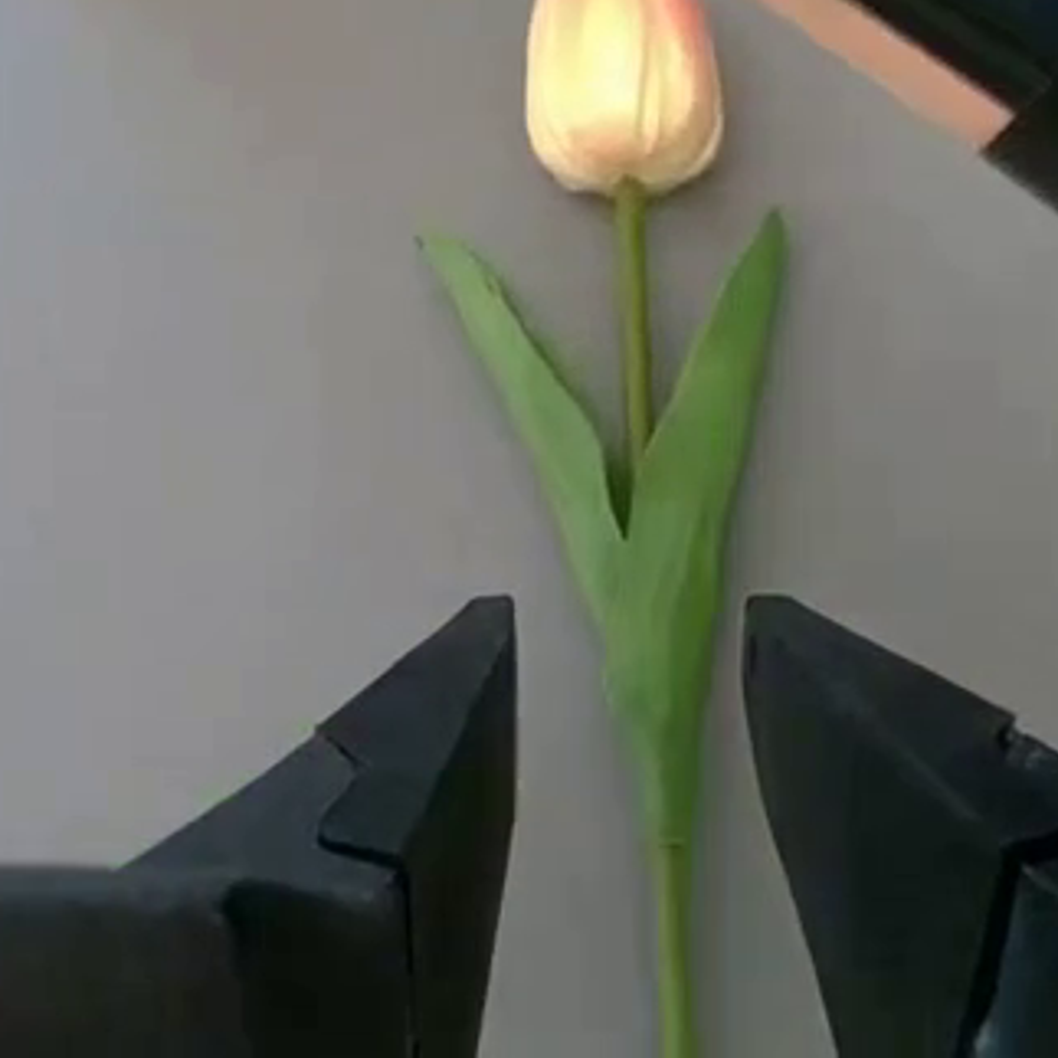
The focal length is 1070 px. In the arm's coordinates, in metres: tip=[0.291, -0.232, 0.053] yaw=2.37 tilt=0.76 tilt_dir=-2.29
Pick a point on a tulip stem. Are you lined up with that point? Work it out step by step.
Tulip stem: pixel (653, 738)
Spot straight below the gripper: (623, 746)
Gap right in the image ≈ 0.004 m
Gap up in the image ≈ 0.001 m
Image right, in the arm's axes = (cos(yaw), sin(yaw)) = (cos(2.37), sin(2.37)) = (-0.717, 0.697)
Image up, in the arm's axes = (-sin(yaw), cos(yaw)) = (-0.697, -0.717)
Move = gap right × image right + gap up × image up = 0.004 × (-0.717, 0.697) + 0.001 × (-0.697, -0.717) = (-0.004, 0.002) m
Goal = tip + move = (0.291, -0.232) + (-0.004, 0.002) = (0.287, -0.230) m
Length of the move = √((-0.004)² + 0.002²) = 0.004 m
Lined up (within 0.02 m)? 0.004 < 0.02, so yes
